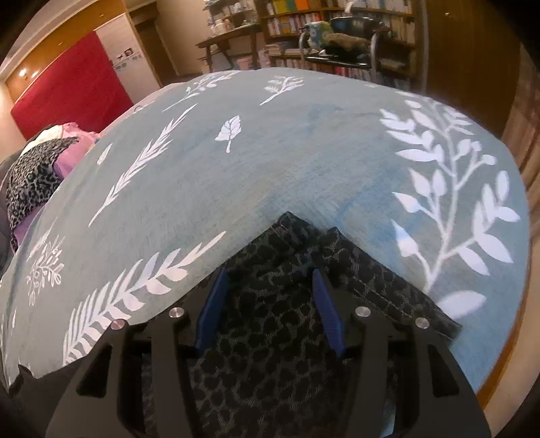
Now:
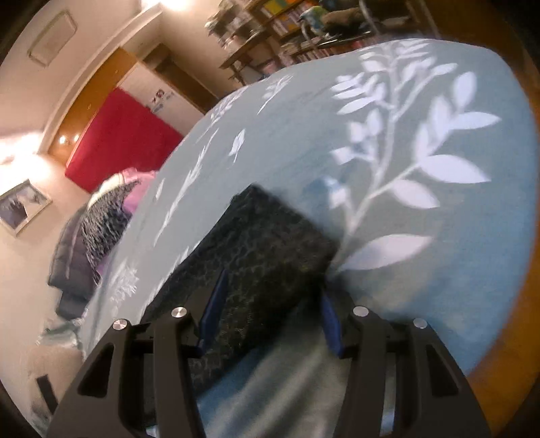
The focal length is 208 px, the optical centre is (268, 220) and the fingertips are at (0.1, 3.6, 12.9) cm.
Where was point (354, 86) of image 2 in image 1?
[409, 132]
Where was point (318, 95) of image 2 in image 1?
[359, 118]
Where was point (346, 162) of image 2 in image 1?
[413, 212]
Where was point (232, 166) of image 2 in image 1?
[224, 154]
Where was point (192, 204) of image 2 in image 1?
[153, 186]
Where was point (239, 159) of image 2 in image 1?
[237, 150]
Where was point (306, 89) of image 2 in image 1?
[337, 104]
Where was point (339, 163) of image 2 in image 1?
[406, 210]
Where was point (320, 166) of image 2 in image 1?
[387, 206]
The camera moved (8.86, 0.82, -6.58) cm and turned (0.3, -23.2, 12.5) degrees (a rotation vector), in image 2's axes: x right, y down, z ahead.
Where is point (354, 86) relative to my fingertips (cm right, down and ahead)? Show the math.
Same point in image 1: (409, 132)
Lens distortion: too large to triangulate
Estimated depth ~ 16.4 cm
Right of the camera ~ 8.7 cm
Down from the camera ~ -13.5 cm
Offset = (right, down, depth) - fingertips = (8.7, -13.5, 16.4) - (0.1, 3.6, 12.9) = (8.6, -17.1, 3.5) cm
Between the fingers? no
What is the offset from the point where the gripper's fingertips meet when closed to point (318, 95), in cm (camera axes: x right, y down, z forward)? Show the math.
Same point in image 1: (359, 118)
Lens distortion: significant, but it mostly cancels in the depth
Without the rotation = (359, 118) rotated by (-0.3, 23.2, -12.5) degrees = (451, 56)
Parallax in x = 451 - 318 = 133 px
Pixels from centre = 451 - 268 = 183 px
Depth = (focal length * move right - pixels from centre * move ahead) / parallax = (208 * 8.86 - 183 * (-6.58)) / 133 = (1842.88 - (-1204.14)) / 133 = 3047.02 / 133 = 22.9 cm
Right of the camera ~ 6.5 cm
Down from the camera ~ -16.2 cm
Offset = (right, down, depth) - fingertips = (6.5, -16.2, 22.9) - (0.1, 3.6, 12.9) = (6.4, -19.8, 10.0) cm
Between the fingers? no
